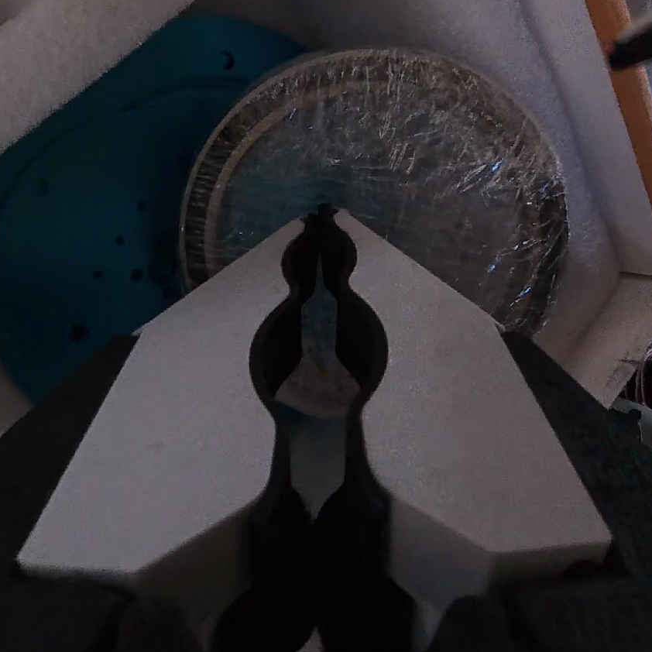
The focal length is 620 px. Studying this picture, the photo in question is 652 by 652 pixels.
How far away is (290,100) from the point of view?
134mm

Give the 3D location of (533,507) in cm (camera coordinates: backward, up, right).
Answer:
(-7.2, -2.0, 2.3)

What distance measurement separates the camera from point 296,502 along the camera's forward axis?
0.189 metres

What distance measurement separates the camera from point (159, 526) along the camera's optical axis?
0.230ft

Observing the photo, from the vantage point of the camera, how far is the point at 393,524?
0.072m

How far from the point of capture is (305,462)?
194 millimetres

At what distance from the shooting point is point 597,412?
8.4cm

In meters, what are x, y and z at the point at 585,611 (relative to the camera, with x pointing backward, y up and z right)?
(-0.063, -0.028, 0.025)

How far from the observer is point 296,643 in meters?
0.171

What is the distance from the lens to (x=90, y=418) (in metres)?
0.082

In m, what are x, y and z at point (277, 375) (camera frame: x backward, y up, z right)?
(-0.102, -0.008, -0.008)

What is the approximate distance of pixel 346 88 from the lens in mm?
134
